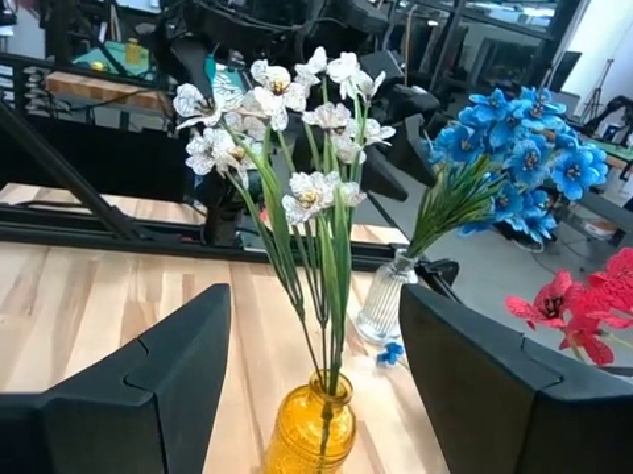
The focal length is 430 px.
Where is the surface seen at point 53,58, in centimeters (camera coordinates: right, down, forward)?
(-99.5, -67.7, 153.1)

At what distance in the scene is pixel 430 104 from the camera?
1.544 ft

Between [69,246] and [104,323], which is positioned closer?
[104,323]

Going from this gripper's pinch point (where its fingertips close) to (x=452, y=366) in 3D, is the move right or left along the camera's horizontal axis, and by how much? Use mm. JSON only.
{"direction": "right", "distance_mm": 24}

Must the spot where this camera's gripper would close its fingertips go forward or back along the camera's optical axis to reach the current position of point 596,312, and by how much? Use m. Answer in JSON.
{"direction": "forward", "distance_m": 0.059}

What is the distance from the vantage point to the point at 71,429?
0.036 metres

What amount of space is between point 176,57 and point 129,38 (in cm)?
169.1

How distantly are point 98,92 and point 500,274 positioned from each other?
2584 millimetres

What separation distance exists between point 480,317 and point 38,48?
1.944m

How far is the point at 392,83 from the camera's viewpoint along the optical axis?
0.435 meters

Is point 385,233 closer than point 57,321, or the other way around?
point 57,321

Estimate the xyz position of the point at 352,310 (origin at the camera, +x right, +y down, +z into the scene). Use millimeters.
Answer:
(52, 108, 637)

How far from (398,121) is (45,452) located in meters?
0.468

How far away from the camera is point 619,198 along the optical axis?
9.850 ft

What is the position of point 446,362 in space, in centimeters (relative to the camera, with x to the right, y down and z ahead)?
(2.5, 2.5, 8.6)

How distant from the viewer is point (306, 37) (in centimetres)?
46.4

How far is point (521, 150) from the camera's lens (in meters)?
0.380

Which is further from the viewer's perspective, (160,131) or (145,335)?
(160,131)

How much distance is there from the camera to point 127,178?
156.0 cm

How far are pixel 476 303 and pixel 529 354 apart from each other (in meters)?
2.598

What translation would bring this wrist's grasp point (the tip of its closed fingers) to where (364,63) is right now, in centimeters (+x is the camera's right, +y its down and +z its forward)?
(4.2, -18.1, 29.4)

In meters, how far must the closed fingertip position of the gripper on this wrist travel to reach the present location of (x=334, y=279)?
0.164

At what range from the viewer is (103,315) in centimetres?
49.1

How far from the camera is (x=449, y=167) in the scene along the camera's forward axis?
1.471 feet

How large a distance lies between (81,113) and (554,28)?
516.3cm

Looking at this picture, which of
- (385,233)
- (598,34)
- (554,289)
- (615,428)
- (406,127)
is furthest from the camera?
(598,34)

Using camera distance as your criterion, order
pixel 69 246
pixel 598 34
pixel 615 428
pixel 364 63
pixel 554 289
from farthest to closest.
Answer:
pixel 598 34, pixel 69 246, pixel 364 63, pixel 554 289, pixel 615 428
